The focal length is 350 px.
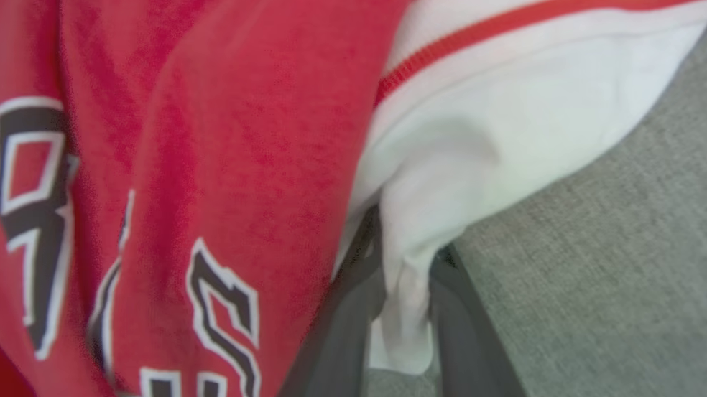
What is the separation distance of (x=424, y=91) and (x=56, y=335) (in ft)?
0.338

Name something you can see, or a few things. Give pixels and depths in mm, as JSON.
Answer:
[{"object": "garment", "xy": [217, 104], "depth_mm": 74}]

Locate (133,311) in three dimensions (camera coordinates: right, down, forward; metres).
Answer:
(-0.054, 0.028, 0.092)

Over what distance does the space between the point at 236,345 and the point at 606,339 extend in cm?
9.4

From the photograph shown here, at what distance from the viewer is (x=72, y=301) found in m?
0.092

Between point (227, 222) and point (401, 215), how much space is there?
3.8cm

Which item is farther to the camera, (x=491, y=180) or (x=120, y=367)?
(x=120, y=367)

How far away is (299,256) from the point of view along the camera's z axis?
0.079m

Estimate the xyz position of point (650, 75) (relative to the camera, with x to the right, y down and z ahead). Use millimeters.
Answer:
(62, -26, 65)

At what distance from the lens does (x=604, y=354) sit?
8.5 cm

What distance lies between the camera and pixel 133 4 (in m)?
0.087

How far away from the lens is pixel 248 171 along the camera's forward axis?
0.247ft

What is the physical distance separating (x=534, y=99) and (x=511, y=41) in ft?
0.040

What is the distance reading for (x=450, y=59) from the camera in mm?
67

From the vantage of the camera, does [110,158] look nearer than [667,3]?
No

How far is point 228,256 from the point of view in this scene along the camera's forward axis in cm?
8.1

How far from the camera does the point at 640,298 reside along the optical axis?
3.16 inches

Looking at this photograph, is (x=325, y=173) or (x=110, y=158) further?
(x=110, y=158)
